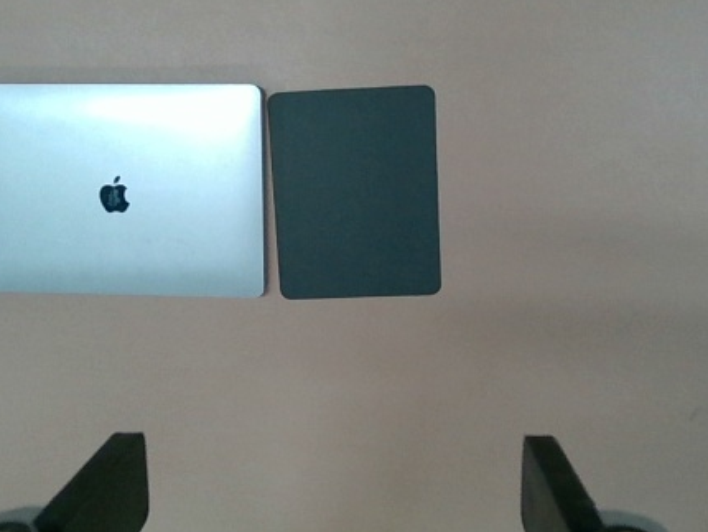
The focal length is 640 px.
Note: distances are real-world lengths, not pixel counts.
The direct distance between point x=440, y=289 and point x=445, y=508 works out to 243 millimeters.
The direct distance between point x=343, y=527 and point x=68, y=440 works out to 313 millimeters.
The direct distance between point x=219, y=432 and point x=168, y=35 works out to 412 millimeters.
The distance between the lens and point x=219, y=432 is 697 millimeters.
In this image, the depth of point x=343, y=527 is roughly 711 millimeters.
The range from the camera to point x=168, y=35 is 613 millimeters.
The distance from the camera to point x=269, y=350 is 673 millimeters.
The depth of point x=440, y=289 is 647 millimeters.
